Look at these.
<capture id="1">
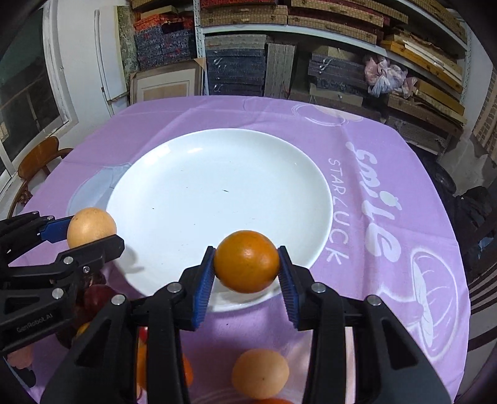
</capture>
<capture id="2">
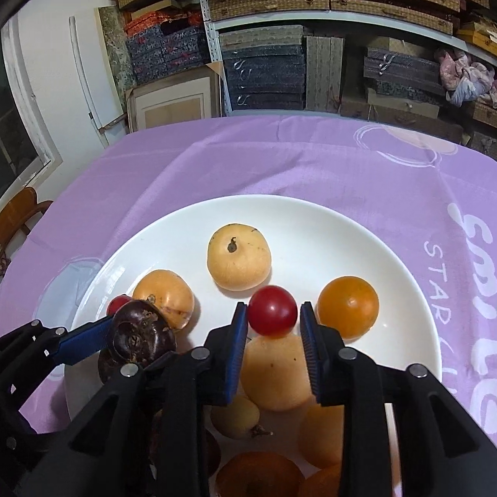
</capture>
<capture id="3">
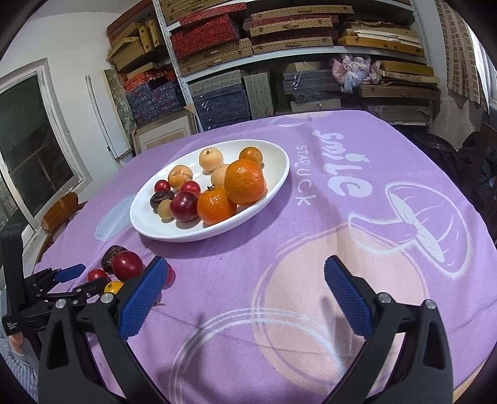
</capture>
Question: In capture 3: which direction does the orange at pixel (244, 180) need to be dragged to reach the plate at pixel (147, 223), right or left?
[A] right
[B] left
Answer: B

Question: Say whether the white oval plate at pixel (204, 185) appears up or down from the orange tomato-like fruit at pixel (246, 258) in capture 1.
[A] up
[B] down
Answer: A

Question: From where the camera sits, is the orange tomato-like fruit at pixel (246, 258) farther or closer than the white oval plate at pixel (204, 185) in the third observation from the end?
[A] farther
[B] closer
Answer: B

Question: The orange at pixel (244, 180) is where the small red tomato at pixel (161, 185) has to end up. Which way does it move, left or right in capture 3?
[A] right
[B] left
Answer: A

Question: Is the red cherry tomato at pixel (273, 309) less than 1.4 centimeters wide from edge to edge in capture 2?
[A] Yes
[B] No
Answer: B

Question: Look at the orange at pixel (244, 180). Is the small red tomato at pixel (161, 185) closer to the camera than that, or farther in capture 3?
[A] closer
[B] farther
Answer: B

